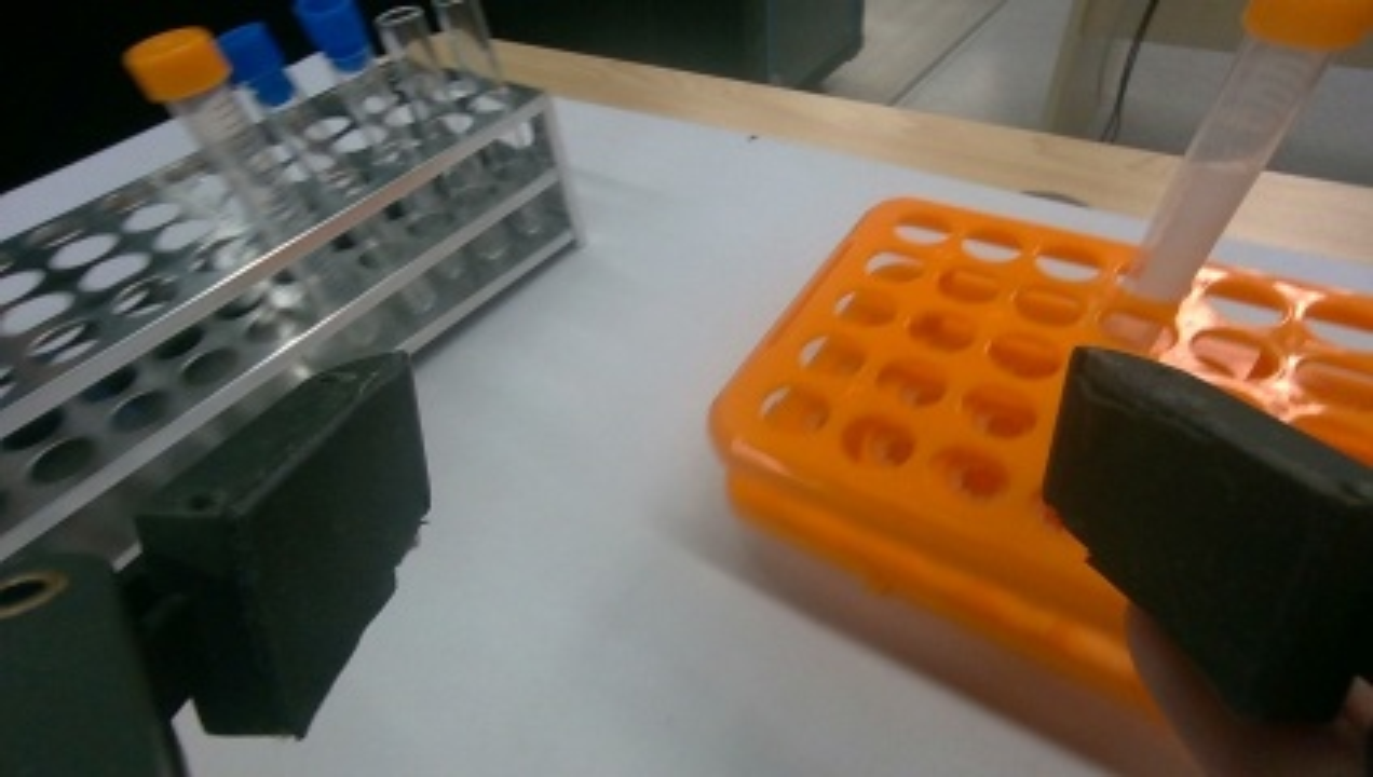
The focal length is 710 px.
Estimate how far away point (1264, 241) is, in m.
0.31
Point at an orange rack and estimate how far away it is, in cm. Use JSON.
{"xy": [885, 412], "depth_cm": 17.7}
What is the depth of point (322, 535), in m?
0.07
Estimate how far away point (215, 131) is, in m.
0.20
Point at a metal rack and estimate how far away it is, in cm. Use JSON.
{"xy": [170, 322], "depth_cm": 20.1}
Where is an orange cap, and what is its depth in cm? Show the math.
Pixel: (173, 63)
Edges: (138, 83), (216, 44)
Apparent size = √((216 - 138)² + (83 - 44)²) = 87 px
Actual size ≈ 2.2 cm
Distance = focal length · actual size / apparent size = 710 · 2.2 / 87 = 18.0 cm
